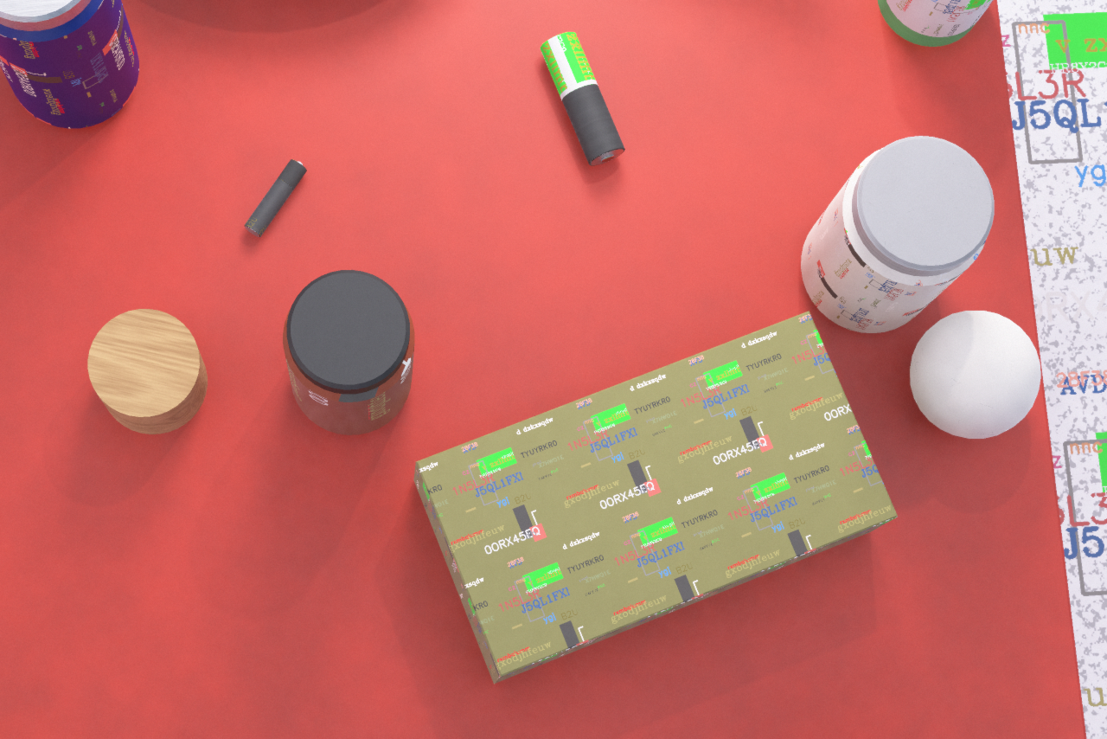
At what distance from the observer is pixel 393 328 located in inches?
38.64

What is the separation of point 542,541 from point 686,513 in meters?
0.072

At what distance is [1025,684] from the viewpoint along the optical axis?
108.8 cm

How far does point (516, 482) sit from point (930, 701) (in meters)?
0.249

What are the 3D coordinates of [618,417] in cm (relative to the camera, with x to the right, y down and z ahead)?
(3.2, 2.4, 103.7)

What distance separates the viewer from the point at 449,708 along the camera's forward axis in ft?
3.483

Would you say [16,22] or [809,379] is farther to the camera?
[809,379]

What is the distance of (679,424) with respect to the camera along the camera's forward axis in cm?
103.9

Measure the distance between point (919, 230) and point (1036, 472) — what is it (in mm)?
185

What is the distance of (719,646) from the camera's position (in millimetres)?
1079

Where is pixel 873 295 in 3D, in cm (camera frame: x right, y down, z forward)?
(16.0, -3.7, 104.5)

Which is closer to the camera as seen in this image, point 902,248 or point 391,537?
point 902,248

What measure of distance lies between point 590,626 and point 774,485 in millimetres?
116

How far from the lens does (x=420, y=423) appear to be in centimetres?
109.0

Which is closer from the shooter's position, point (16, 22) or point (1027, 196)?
point (16, 22)

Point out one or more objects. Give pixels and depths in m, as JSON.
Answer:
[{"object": "box", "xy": [651, 495], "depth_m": 1.031}, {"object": "jar", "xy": [898, 234], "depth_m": 0.997}]

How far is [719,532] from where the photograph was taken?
1.030m

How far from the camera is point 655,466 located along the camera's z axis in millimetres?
1034
